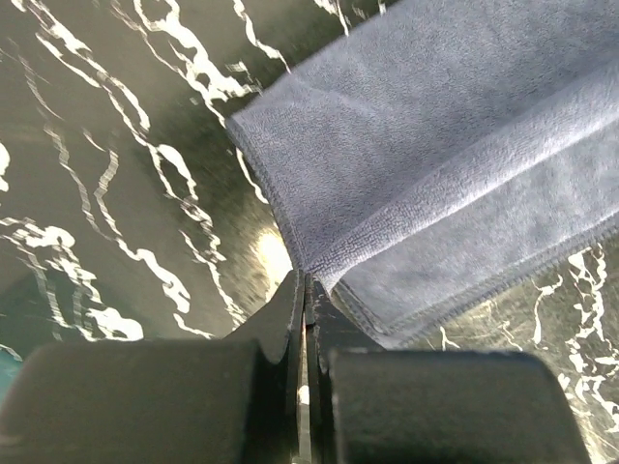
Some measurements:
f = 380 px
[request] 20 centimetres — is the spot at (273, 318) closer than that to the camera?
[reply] yes
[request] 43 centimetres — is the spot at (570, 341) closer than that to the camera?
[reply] yes
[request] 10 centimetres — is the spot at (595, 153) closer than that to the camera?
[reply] no
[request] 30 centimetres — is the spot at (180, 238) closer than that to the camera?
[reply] yes
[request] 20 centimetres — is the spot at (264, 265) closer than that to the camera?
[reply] no
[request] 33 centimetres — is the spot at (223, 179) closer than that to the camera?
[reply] yes
